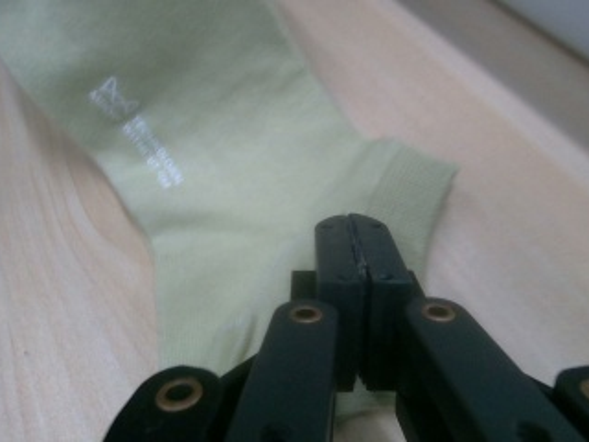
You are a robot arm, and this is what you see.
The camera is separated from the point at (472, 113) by 143 millimeters.
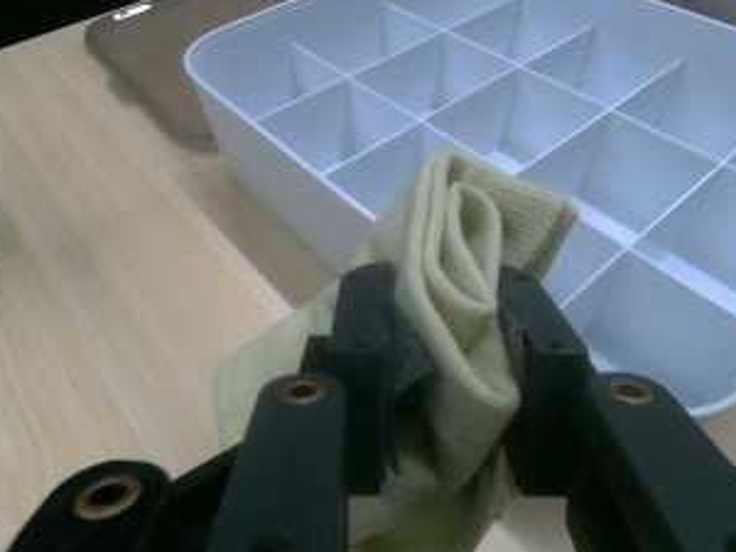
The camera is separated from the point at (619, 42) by 327 millimeters.
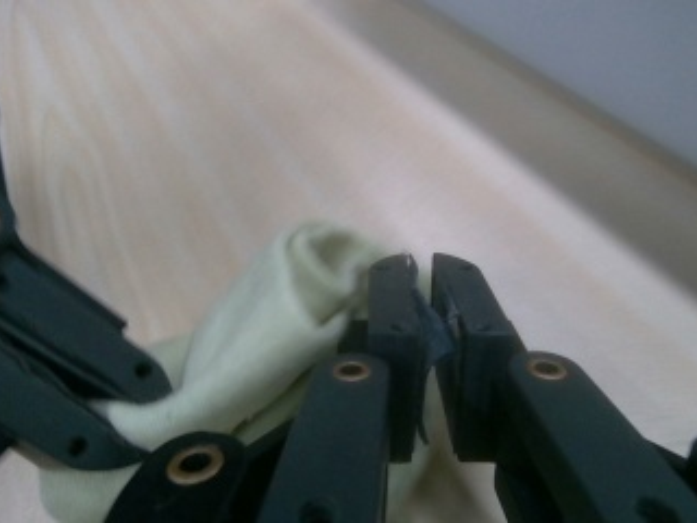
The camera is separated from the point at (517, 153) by 157 millimeters.
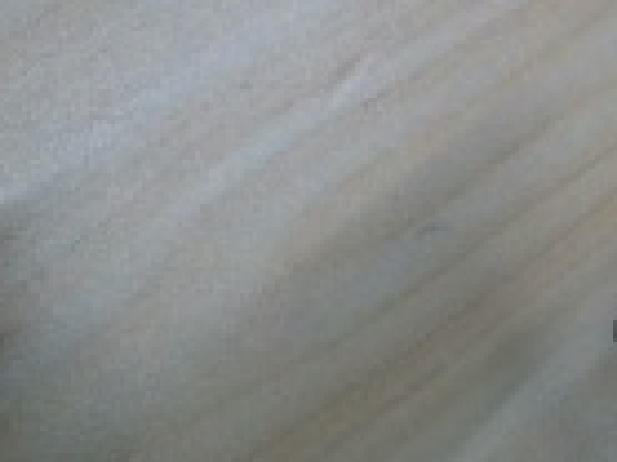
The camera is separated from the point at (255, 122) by 120 millimeters.
